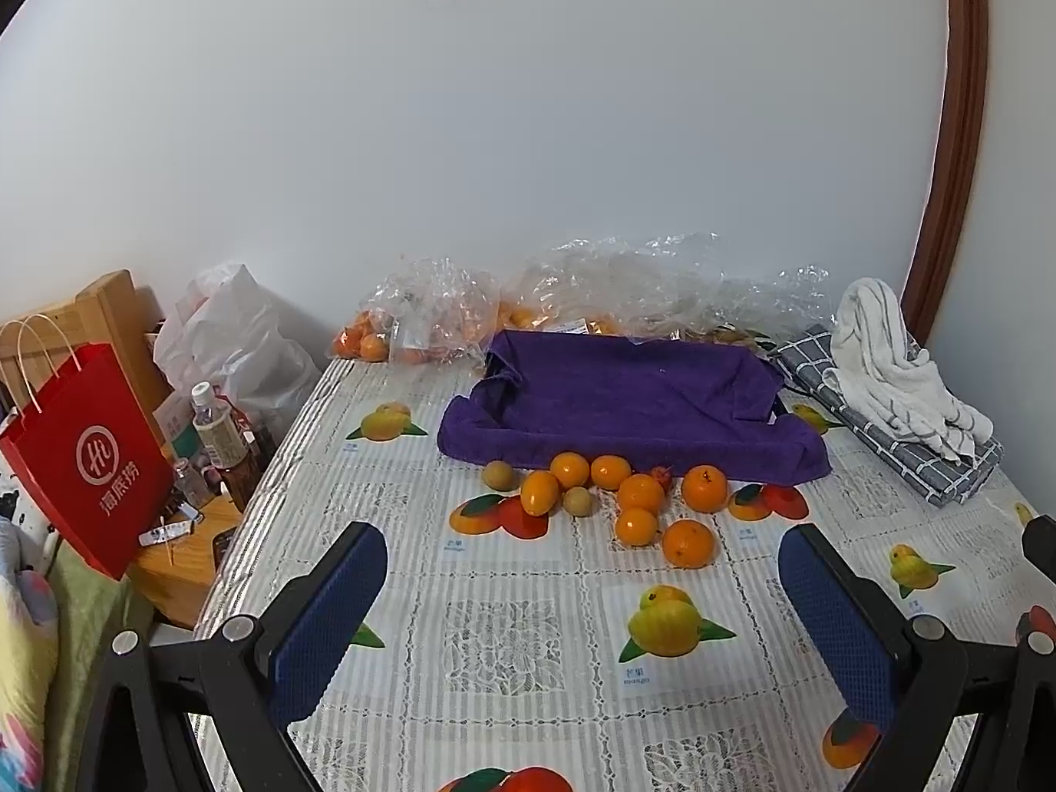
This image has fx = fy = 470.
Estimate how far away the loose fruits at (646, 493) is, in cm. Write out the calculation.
Physical size ~ 4.1 cm
Opposite edges: (617, 489), (665, 497)
Size in pixels = sqrt((665 - 617)**2 + (497 - 489)**2) = 49 px
Distance from the camera = focal length * physical size / size in pixels = 470 * 4.1 / 49 = 39.3 cm
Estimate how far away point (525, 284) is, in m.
0.637
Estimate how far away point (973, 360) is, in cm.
59.6
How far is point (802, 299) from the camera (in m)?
0.569
